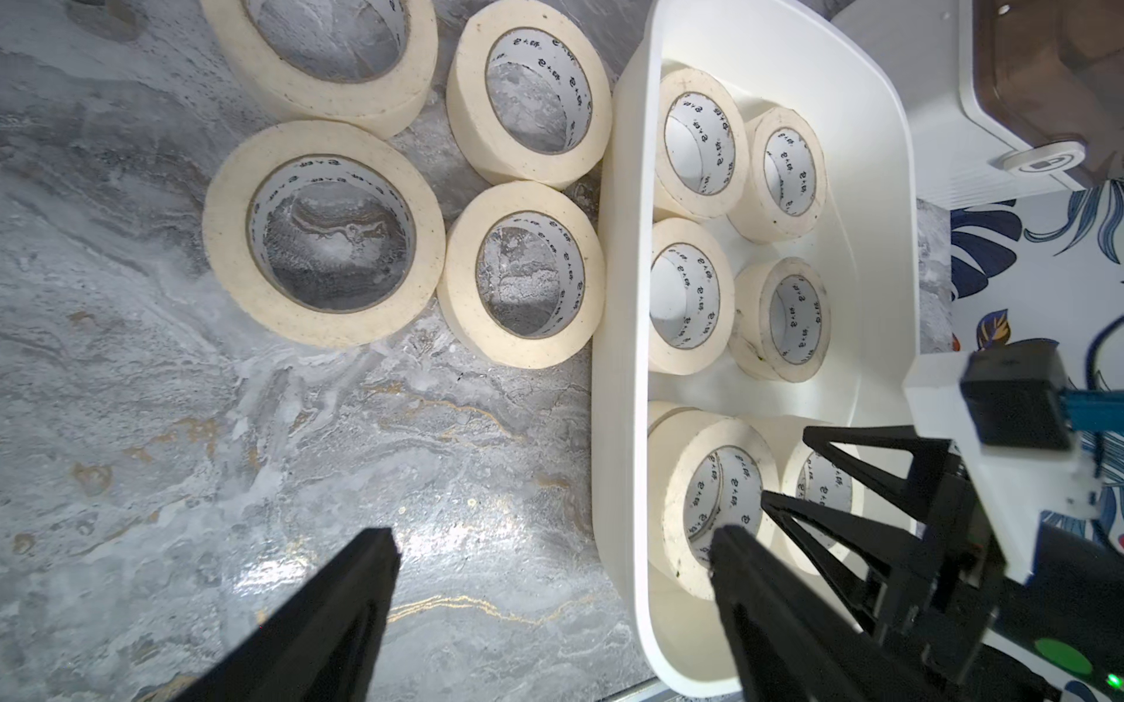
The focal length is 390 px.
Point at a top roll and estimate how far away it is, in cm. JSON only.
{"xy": [521, 33], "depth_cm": 26.3}
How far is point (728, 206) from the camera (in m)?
0.337
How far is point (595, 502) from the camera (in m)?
0.291
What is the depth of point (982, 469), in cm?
17.0
